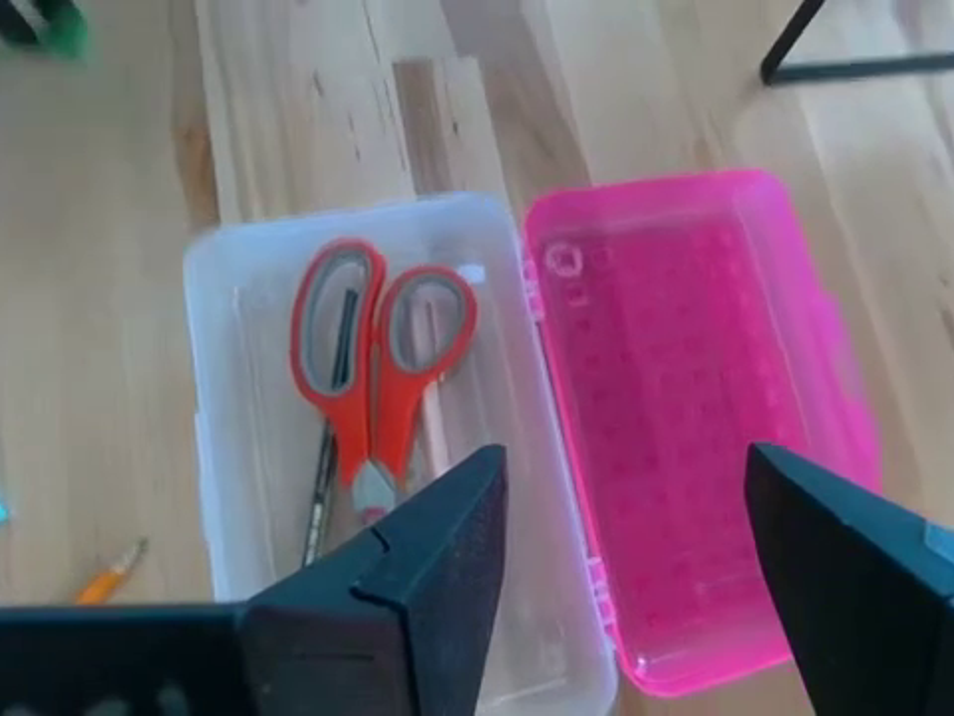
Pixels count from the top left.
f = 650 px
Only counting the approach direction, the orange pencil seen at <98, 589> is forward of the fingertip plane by 0.103 meters.
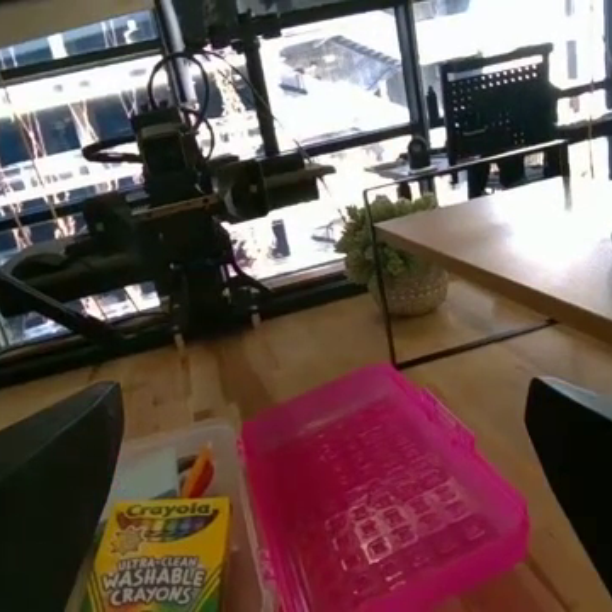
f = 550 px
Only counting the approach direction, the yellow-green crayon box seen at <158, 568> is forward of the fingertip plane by 0.130 meters.
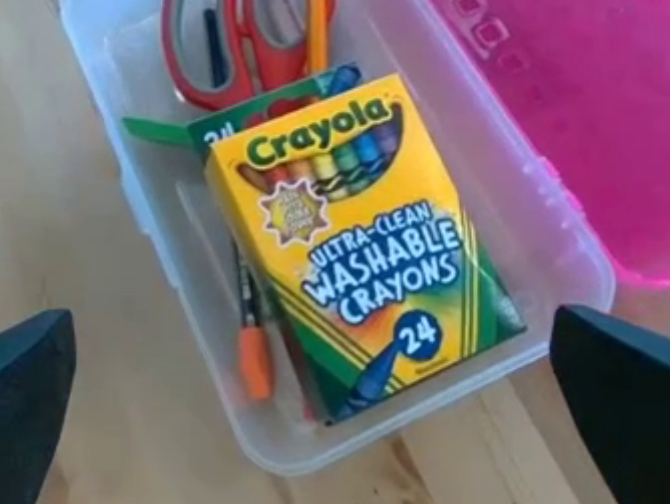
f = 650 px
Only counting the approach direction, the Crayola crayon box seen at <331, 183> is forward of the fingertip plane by 0.105 meters.
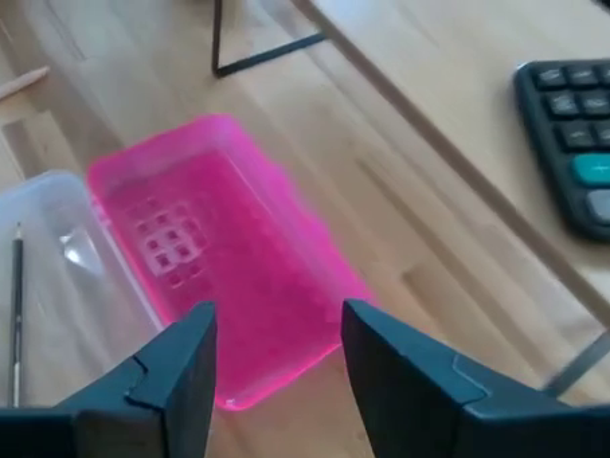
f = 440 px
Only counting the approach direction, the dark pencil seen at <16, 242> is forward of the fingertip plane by 0.219 meters.
